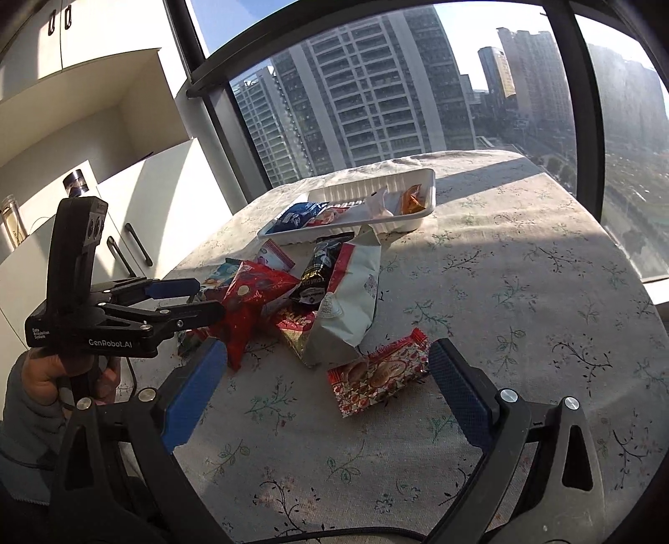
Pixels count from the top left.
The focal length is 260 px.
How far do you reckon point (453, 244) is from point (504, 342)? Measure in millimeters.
141 mm

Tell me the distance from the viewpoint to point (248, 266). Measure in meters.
0.274 m

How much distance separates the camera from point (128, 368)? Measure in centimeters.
26.2 cm

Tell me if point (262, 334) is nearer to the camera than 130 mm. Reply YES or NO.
NO

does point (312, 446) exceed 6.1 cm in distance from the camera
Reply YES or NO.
YES

